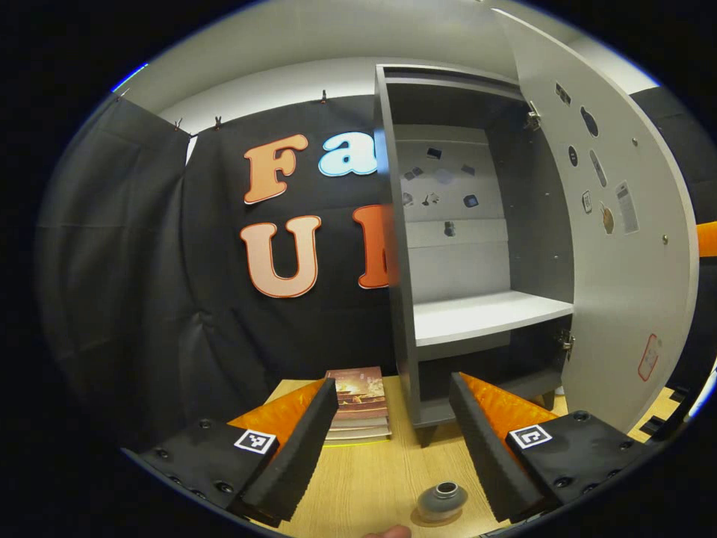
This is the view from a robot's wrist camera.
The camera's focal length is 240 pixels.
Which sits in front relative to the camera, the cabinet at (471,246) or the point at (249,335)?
the cabinet at (471,246)

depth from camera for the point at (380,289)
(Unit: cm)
81.5 centimeters

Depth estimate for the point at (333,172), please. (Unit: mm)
843 millimeters

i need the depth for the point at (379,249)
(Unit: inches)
31.9 inches

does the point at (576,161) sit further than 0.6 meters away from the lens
no

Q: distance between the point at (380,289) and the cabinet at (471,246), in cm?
34.2 centimeters

